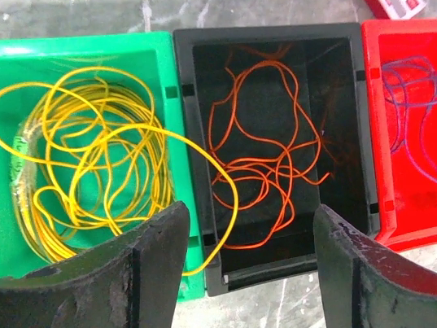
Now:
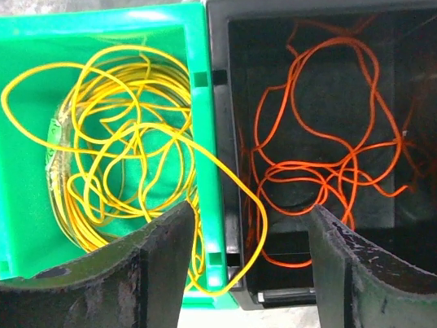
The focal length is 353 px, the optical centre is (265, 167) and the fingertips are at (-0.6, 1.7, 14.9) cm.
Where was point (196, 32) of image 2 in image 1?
[164, 54]
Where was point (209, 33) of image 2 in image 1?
[177, 55]
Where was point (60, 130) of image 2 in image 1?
[27, 146]
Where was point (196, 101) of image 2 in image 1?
[168, 110]
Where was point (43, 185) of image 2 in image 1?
[8, 201]
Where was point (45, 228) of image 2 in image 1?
[12, 244]
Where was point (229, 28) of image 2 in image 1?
[192, 51]
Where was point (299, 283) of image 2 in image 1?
[256, 263]
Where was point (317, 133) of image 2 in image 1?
[256, 137]
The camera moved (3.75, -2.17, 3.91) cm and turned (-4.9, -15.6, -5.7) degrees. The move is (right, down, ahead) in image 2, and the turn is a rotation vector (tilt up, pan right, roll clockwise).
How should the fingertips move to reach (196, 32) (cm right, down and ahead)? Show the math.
Same point in image 1: (164, 54)
Lens distortion: small
Corrected for the turn = (164, 54) rotated by (4.9, 15.6, 5.7) degrees = (274, 19)
Shift in x = 274 - 196 = 78 px
Pixels from centre = 274 - 265 = 9 px
Depth = (focal length * move right - pixels from centre * move ahead) / shift = (353 * 3.75 - 9 * 3.91) / 78 = (1323.75 - 35.19) / 78 = 1288.56 / 78 = 16.5 cm
Right of the camera = (x - centre x) * depth / focal length = (196 - 265) * 16.5 / 353 = -3.2 cm
Down from the camera = (y - centre y) * depth / focal length = (32 - 167) * 16.5 / 353 = -6.3 cm
From the fingertips = (right, down, depth) - fingertips = (-3.2, -6.3, 16.5) - (-0.6, 1.7, 14.9) = (-2.6, -8.0, 1.6) cm
Between the fingers? no
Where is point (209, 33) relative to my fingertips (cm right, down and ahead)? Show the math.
Same point in image 1: (177, 55)
Lens distortion: small
Corrected for the turn = (177, 55) rotated by (4.9, 15.6, 5.7) degrees = (287, 21)
Shift in x = 287 - 209 = 78 px
Pixels from centre = 287 - 265 = 22 px
Depth = (focal length * move right - pixels from centre * move ahead) / shift = (353 * 3.75 - 22 * 3.91) / 78 = (1323.75 - 86.02) / 78 = 1237.73 / 78 = 15.9 cm
Right of the camera = (x - centre x) * depth / focal length = (209 - 265) * 15.9 / 353 = -2.5 cm
Down from the camera = (y - centre y) * depth / focal length = (33 - 167) * 15.9 / 353 = -6.0 cm
From the fingertips = (right, down, depth) - fingertips = (-2.5, -6.0, 15.9) - (-0.6, 1.7, 14.9) = (-1.9, -7.7, 1.0) cm
Between the fingers? no
